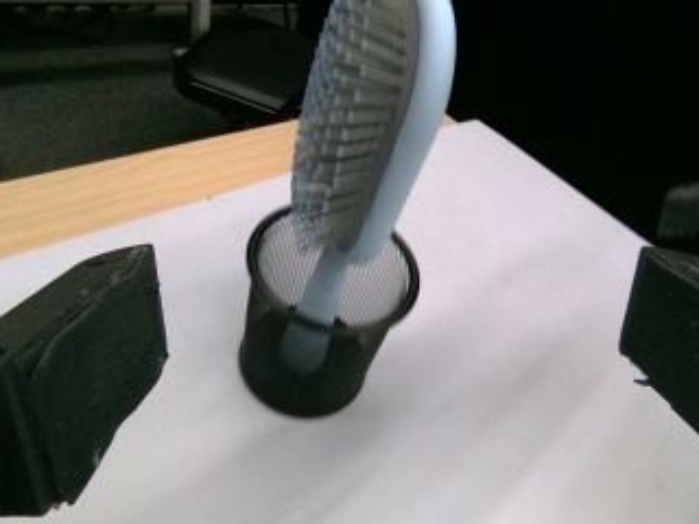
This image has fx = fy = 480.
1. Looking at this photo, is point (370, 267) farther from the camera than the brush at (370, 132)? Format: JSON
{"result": true}
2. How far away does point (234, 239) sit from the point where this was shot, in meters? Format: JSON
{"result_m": 0.370}
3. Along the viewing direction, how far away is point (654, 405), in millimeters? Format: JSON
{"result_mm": 363}
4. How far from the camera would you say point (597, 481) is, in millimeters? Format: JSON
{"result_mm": 305}
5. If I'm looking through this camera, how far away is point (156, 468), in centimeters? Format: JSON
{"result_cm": 24.7}
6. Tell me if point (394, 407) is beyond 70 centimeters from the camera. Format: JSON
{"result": false}
